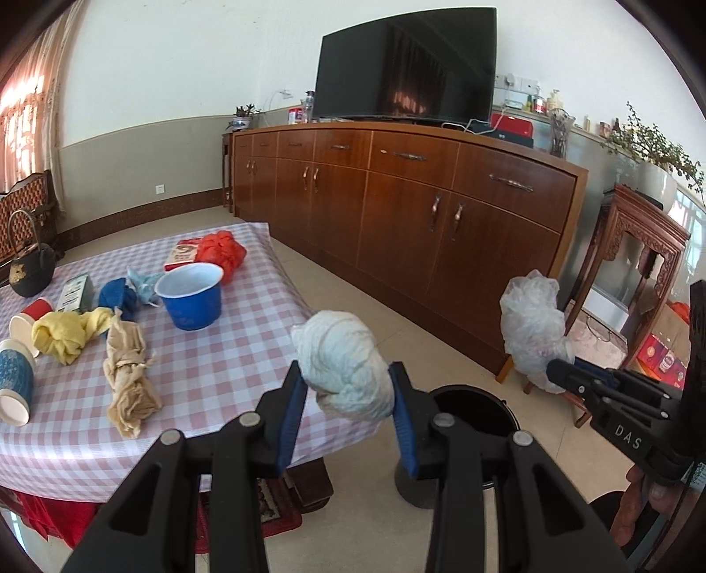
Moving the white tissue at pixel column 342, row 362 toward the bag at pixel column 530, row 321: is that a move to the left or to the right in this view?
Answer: right
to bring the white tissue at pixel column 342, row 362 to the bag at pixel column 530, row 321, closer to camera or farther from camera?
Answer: farther
